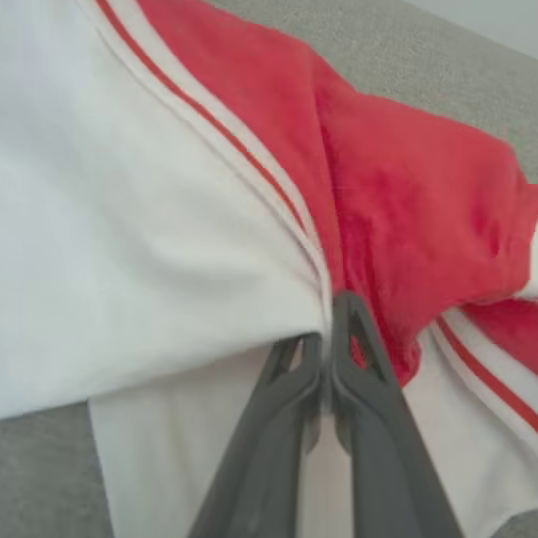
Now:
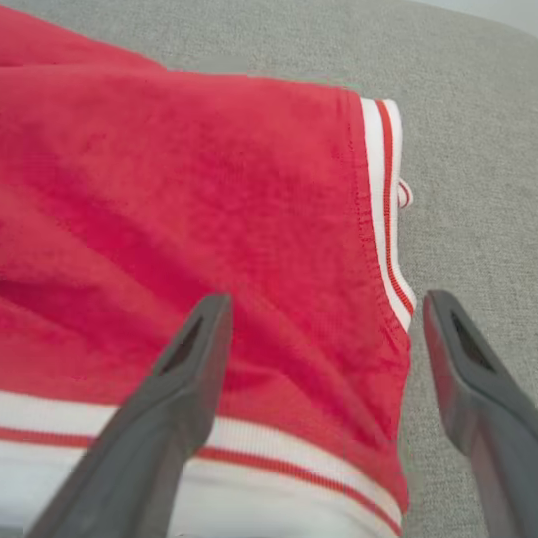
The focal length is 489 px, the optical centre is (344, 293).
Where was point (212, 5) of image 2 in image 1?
[463, 61]
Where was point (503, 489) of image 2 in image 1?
on the gripper
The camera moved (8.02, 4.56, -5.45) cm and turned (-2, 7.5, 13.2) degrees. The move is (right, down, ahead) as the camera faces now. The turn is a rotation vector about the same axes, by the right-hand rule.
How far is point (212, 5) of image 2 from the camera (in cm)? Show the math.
Same point in image 1: (463, 61)
Lens distortion: small
Without the rotation = (463, 61) rotated by (2, -7.5, -13.2) degrees = (341, 30)
Disparity in x = 341 − 212 = 129 px
Pixels from centre = 341 − 344 = -3 px
Depth = (focal length × move right − pixels from centre × move ahead) ÷ disparity = (489 × 8.02 − (-3) × (-5.45)) ÷ 129 = (3921.78 − 16.35) ÷ 129 = 3905.43 ÷ 129 = 30.3 cm
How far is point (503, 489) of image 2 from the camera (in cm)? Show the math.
Same point in image 1: it moves with the camera, so can't triangulate
Depth by eye ≈ 7.1 cm
